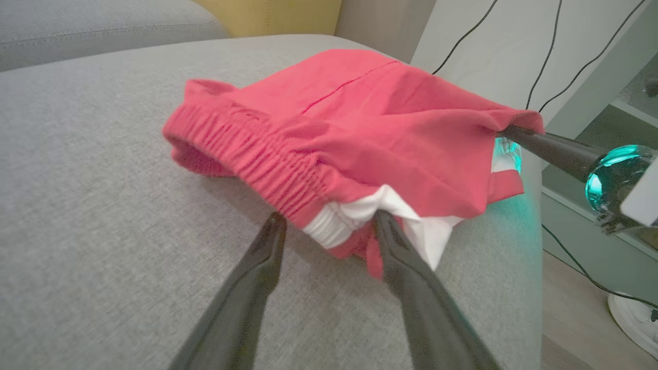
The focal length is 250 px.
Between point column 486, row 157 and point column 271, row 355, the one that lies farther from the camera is point column 486, row 157.
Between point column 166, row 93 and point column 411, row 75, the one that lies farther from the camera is point column 166, row 93.
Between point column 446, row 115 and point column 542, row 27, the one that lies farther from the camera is point column 542, row 27.
